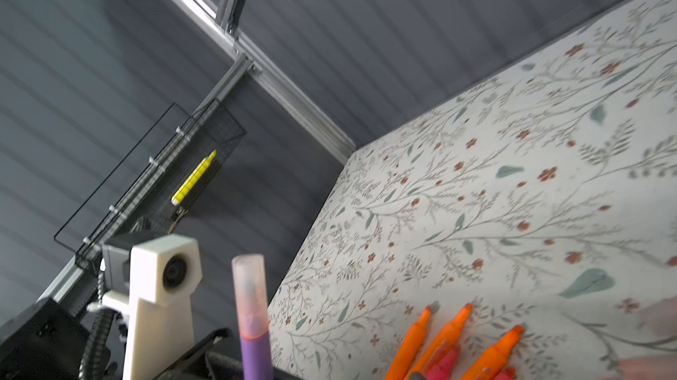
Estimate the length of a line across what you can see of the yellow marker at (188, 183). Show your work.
Actual size ≈ 12.5 cm
Edge pixels: (172, 204), (216, 150)
Apparent size = sqrt((216 - 172)^2 + (204 - 150)^2) = 70 px
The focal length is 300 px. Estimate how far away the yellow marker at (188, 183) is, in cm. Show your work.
Distance = focal length * actual size / apparent size = 300 * 12.5 / 70 = 53.6 cm
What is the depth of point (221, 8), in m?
0.704
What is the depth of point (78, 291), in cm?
58.3
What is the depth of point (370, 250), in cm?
48.0
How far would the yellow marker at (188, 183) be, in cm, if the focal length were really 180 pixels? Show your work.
Distance = focal length * actual size / apparent size = 180 * 12.5 / 70 = 32.1 cm
